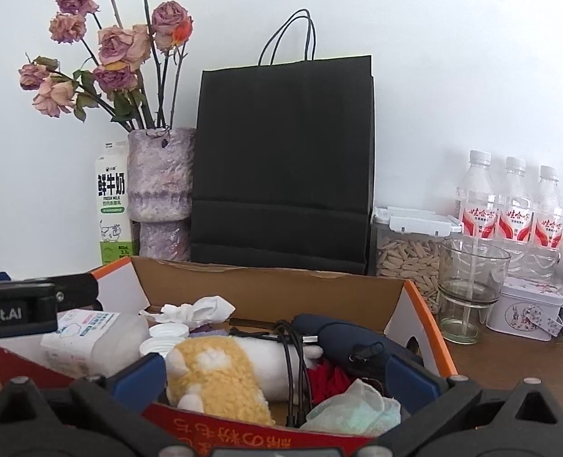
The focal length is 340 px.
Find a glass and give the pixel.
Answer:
[469,289]

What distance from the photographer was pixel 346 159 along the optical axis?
1.338 feet

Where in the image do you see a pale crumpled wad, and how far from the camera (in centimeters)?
(353, 409), 15.8 centimeters

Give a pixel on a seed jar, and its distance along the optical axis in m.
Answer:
(407, 252), 0.408 m

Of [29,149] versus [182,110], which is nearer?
[182,110]

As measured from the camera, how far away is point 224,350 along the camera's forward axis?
8.58 inches

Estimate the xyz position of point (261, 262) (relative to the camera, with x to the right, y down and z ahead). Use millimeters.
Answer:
(-29, 47, 472)

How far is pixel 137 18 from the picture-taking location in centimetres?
59.5

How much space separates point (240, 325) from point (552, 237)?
1.535ft

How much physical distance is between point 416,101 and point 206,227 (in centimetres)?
38.0

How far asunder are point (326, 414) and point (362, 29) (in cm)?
54.8

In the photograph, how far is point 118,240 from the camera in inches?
22.62

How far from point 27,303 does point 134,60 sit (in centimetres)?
41.7

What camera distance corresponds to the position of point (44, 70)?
463mm

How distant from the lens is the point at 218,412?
0.166 meters

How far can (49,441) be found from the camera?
0.045m

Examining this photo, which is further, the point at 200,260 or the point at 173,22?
the point at 200,260

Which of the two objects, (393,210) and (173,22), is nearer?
(173,22)

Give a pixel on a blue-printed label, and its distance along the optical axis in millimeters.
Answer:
(93, 335), 220 millimeters

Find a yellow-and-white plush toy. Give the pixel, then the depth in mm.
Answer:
[221, 375], 195 mm

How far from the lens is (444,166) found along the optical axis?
481 mm

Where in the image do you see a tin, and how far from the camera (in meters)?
(525, 311), 0.340 meters

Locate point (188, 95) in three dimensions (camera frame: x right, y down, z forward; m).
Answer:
(-0.172, -0.256, 0.586)
